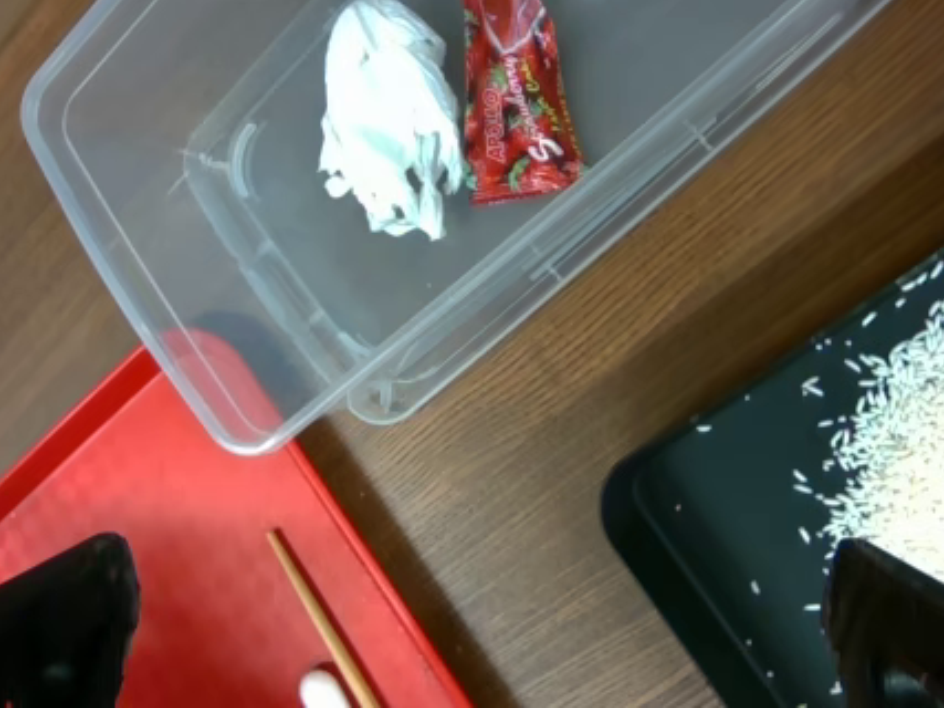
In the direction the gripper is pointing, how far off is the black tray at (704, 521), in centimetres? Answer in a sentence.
For the fingertips to be even with the black tray at (704, 521), the arm must advance 16.9 centimetres.
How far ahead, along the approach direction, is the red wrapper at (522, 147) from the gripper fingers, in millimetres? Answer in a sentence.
The axial distance from the jaws to the red wrapper at (522, 147) is 240 millimetres.
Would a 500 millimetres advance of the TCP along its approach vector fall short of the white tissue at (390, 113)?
no
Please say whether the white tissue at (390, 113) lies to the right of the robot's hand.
no
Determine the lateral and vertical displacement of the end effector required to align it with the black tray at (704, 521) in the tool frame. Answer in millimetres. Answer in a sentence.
The in-plane displacement from the gripper axis to the black tray at (704, 521) amounts to 95 millimetres to the right and 139 millimetres down.
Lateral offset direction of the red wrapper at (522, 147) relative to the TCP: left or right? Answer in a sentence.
In this image, the red wrapper at (522, 147) sits on the gripper's right.
